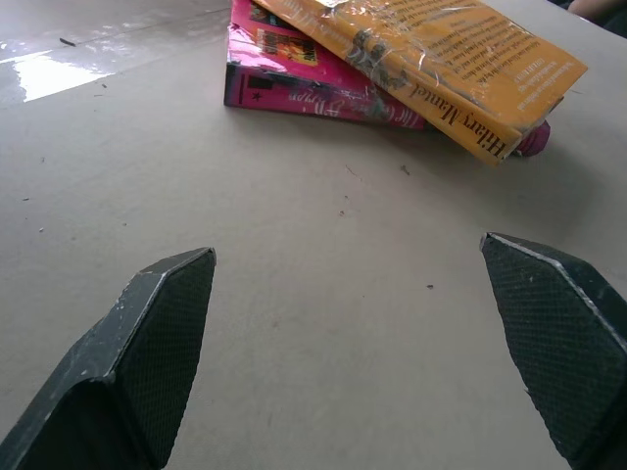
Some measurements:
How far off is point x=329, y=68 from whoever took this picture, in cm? It's 23.0 cm away.
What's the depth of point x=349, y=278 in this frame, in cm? About 16.5 cm.
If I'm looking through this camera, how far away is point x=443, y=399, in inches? Roughly 5.6 in.
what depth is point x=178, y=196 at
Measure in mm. 168 mm, roughly.
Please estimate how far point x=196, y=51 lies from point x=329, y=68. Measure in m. About 0.087 m, straight-line.
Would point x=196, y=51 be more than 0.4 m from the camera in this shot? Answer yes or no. no
